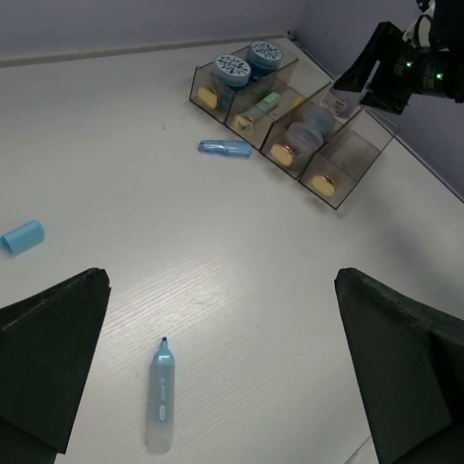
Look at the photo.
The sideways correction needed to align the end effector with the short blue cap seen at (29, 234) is 21.8 cm left.
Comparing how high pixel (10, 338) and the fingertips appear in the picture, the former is lower.
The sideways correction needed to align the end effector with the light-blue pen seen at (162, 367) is 6.8 cm left.
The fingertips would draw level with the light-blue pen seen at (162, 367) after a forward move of 5.5 cm.
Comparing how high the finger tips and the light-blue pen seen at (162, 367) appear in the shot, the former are higher.
